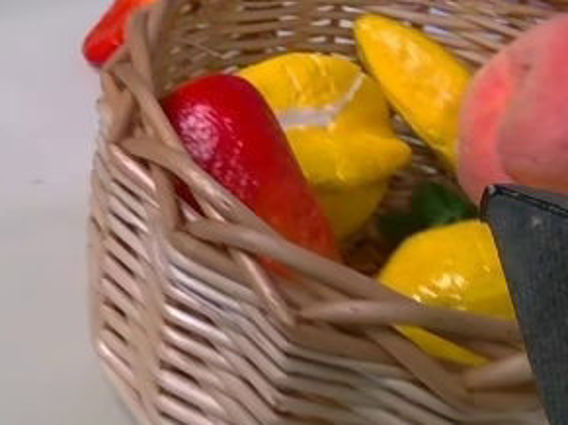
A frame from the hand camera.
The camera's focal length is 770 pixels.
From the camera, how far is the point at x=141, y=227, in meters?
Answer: 0.189 m or so.
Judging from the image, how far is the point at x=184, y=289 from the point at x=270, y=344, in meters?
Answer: Approximately 0.025 m.
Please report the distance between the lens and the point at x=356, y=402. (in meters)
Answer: The depth is 0.168 m.
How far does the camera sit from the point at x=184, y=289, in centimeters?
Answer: 17.8 cm.
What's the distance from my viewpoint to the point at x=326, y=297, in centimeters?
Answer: It's about 16.2 cm away.
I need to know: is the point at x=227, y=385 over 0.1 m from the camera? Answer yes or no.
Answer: yes
